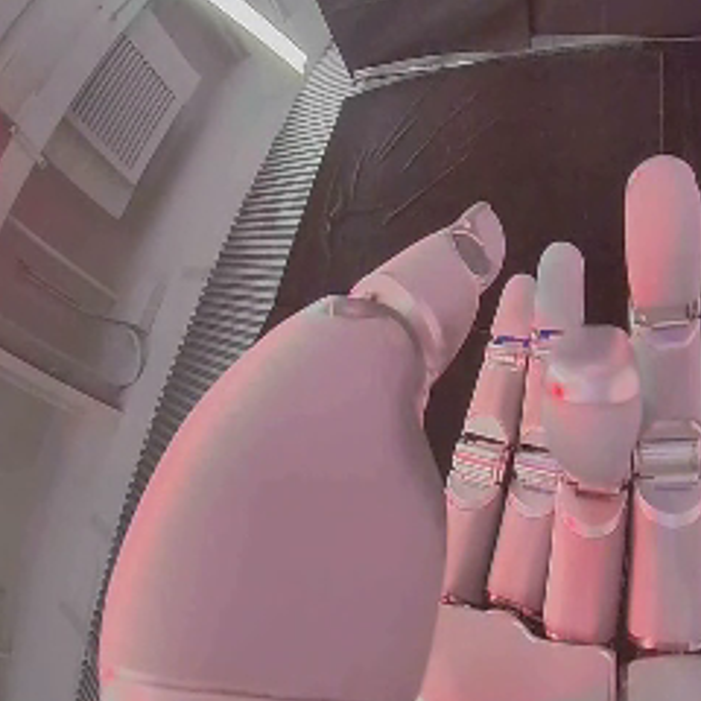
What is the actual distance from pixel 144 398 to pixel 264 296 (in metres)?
0.641

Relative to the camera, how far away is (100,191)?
1.407m

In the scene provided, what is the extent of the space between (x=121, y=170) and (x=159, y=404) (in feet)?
2.543

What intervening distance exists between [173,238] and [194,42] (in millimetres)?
806

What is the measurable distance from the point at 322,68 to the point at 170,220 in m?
0.892

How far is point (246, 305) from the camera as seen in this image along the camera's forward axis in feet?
4.523

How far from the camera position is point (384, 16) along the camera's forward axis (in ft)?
3.603

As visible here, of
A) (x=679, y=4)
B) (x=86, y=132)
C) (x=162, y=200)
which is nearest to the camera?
(x=679, y=4)

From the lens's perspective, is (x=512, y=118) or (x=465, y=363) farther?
(x=512, y=118)

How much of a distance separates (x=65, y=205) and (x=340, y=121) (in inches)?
44.48

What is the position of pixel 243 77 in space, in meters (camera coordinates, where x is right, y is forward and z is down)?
(-0.569, 1.828, -1.111)

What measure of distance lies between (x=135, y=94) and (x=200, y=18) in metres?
0.549

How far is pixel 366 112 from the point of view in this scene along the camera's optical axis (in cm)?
139.0

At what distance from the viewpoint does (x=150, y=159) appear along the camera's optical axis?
4.971ft

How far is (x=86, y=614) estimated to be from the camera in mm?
1233

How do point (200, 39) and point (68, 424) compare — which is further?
point (200, 39)

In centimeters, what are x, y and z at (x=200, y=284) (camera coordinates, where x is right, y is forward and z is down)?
(-65.6, 165.9, -23.0)

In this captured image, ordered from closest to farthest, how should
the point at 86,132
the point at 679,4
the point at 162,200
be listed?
the point at 679,4 < the point at 86,132 < the point at 162,200

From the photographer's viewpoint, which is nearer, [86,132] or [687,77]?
[687,77]

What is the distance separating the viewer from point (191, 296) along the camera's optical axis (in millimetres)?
1636

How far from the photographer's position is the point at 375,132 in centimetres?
131.7

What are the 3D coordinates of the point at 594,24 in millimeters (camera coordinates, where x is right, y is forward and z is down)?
(707, 898, -815)

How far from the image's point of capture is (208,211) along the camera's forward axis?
1695 mm
